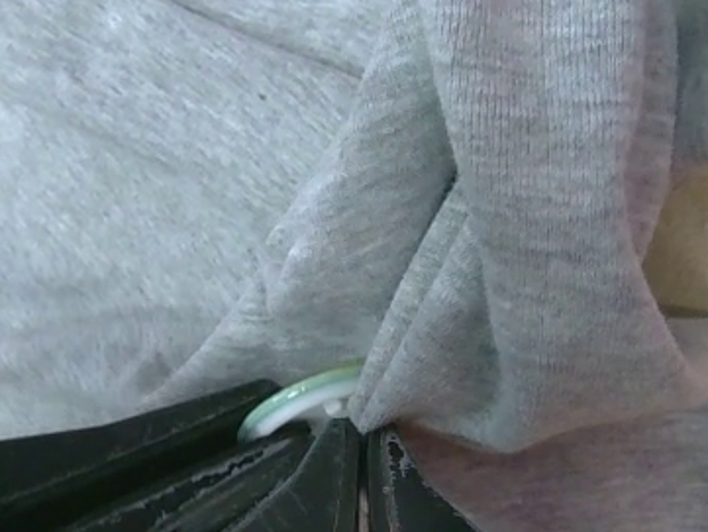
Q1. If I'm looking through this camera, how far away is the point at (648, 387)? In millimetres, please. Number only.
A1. 122

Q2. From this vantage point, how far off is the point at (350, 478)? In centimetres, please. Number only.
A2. 10.8

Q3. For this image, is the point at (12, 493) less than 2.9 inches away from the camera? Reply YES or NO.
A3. NO

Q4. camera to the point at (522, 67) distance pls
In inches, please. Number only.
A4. 4.3

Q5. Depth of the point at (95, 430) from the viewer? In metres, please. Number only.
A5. 0.146

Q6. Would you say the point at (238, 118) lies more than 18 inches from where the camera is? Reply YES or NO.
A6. NO

